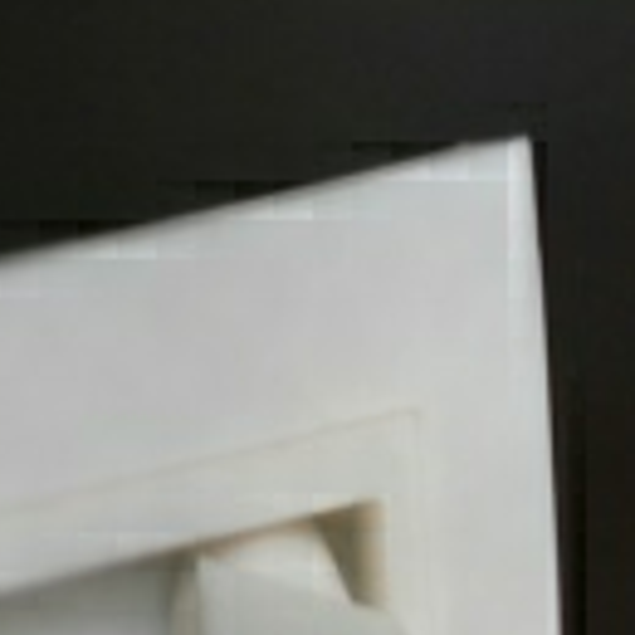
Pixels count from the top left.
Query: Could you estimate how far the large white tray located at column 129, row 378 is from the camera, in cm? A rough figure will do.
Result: Maybe 11 cm.
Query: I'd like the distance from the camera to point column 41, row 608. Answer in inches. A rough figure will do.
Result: That's 5 in.
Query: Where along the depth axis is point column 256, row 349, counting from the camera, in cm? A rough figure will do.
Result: Close to 12 cm.
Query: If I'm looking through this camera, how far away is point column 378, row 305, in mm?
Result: 120 mm from the camera.
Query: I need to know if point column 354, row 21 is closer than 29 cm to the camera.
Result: yes
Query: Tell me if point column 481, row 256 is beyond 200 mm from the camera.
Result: no
